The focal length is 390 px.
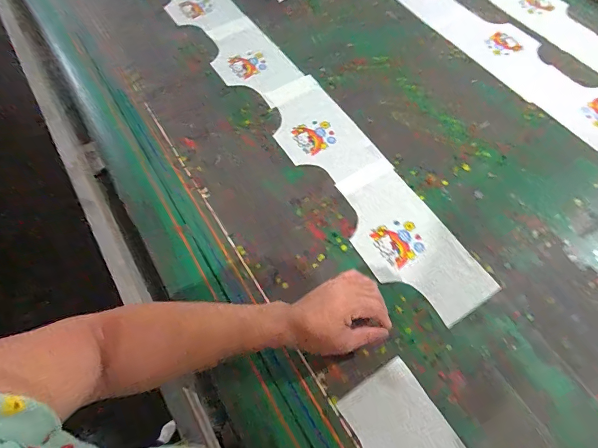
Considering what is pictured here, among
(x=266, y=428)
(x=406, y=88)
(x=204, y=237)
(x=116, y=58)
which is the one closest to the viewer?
(x=266, y=428)

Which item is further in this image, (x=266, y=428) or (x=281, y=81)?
(x=281, y=81)

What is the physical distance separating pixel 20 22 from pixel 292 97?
891mm

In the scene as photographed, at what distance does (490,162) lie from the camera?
689mm

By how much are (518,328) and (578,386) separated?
102mm

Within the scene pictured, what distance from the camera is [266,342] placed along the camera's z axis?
497 mm

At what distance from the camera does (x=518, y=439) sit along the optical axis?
0.49m

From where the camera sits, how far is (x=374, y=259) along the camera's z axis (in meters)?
0.63

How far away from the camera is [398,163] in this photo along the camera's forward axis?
71.3 cm

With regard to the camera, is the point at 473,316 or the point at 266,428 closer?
the point at 266,428

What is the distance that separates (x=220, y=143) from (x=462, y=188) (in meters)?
0.47

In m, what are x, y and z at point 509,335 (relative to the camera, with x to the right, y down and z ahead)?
(0.314, 0.165, 0.556)

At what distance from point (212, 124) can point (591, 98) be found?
78.6cm

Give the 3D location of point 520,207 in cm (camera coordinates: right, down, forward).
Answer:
(38.7, -3.0, 64.2)

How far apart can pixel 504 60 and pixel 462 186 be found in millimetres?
366

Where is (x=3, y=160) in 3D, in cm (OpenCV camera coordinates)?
(-87.5, -19.5, 126.3)

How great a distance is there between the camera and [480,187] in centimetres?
67.1

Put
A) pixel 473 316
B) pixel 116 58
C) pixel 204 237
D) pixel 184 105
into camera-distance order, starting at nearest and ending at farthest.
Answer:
pixel 473 316
pixel 204 237
pixel 184 105
pixel 116 58

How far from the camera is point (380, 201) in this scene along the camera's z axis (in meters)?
0.68

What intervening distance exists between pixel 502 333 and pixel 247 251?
0.41 metres

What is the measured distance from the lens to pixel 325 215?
0.67 m

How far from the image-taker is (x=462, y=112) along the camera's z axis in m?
0.74

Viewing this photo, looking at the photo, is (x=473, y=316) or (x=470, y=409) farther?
(x=473, y=316)
